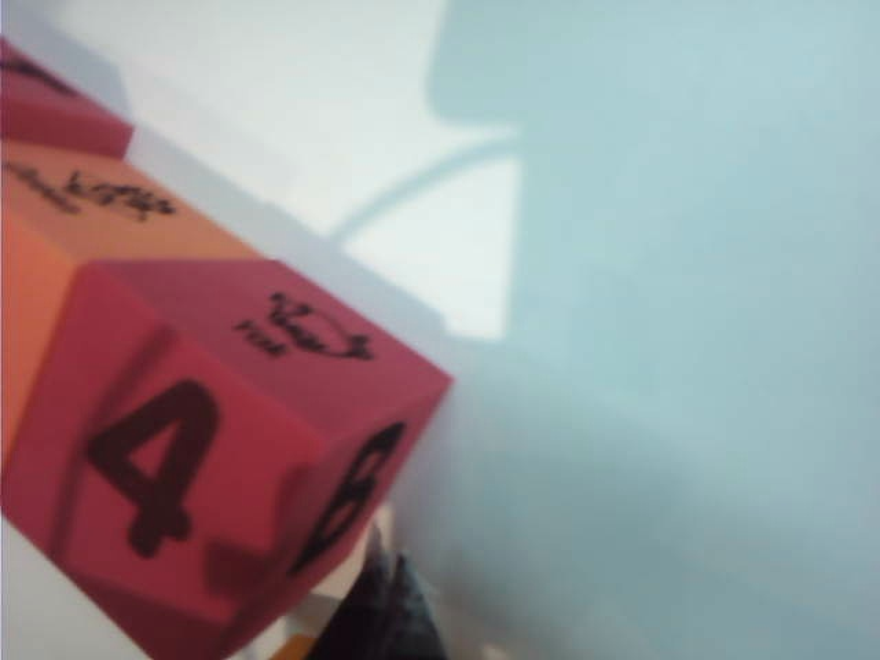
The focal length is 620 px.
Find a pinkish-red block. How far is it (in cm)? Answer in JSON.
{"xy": [222, 422], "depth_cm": 8.9}
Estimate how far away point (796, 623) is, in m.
0.113
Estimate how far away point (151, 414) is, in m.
0.094
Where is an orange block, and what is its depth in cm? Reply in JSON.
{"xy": [77, 209], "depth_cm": 11.2}
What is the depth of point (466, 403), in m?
0.130
